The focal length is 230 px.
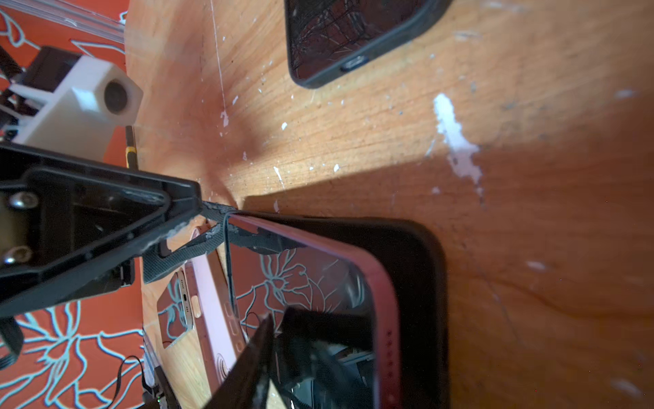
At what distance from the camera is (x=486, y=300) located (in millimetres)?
69

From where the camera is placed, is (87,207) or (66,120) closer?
(87,207)

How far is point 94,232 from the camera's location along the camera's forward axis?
0.392 ft

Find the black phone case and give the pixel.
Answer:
(423,269)

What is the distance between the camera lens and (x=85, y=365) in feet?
1.781

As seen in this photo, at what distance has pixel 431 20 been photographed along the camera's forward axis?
7.2 cm

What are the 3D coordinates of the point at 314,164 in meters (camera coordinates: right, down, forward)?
(-0.003, -0.016, 0.118)

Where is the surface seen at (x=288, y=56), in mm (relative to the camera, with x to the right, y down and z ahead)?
(-15, -65, 114)

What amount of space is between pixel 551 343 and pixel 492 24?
0.082 meters

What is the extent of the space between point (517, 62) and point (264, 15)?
141 millimetres

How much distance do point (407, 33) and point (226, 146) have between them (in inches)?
6.26

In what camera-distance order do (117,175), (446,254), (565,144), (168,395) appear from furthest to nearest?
(168,395), (117,175), (446,254), (565,144)

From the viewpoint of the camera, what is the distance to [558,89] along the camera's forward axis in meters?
0.056

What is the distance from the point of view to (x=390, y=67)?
0.087 meters

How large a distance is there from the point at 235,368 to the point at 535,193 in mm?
95

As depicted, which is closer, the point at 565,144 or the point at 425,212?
the point at 565,144

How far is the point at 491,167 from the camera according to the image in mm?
66

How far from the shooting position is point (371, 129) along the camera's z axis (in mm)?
94
